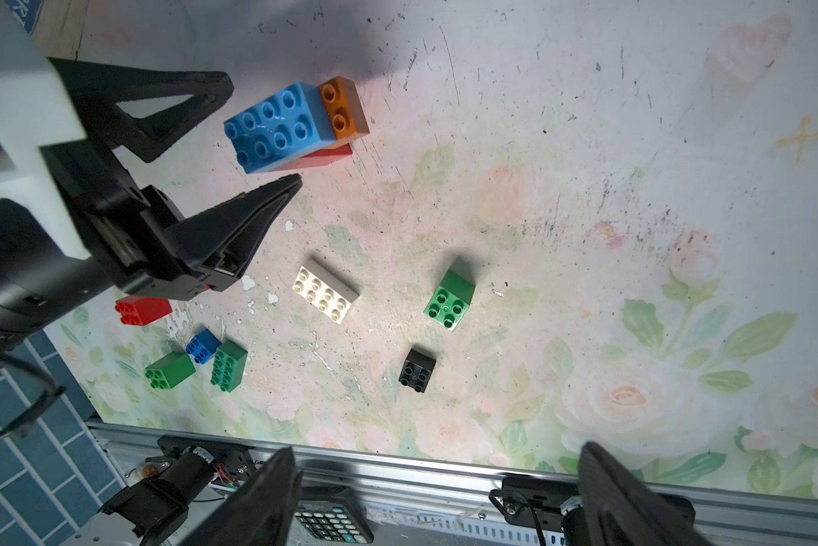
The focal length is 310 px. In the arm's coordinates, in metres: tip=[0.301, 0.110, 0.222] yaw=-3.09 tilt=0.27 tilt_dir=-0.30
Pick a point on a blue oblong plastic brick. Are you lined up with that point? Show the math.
Blue oblong plastic brick: at (282, 129)
Spot straight below the gripper: (490, 255)
Offset right in the picture: about -0.127 m
Offset up in the picture: about 0.094 m
Picture right, in the arm's axes = (cos(yaw), sin(yaw)) = (cos(-3.09), sin(-3.09)) = (-0.999, -0.052)
Picture up, in the arm's axes = (-sin(yaw), cos(yaw)) = (0.052, -0.999)
Move = offset right * picture right + offset up * picture up = -0.127 * (-0.999, -0.052) + 0.094 * (0.052, -0.999) = (0.132, -0.087) m
Target = tip + move = (0.301, 0.110) + (0.132, -0.087) = (0.433, 0.023) m
Distance to move = sqrt(0.132^2 + (-0.087)^2) = 0.158 m
Lined up (within 0.02 m)? 0.158 >= 0.02, so no
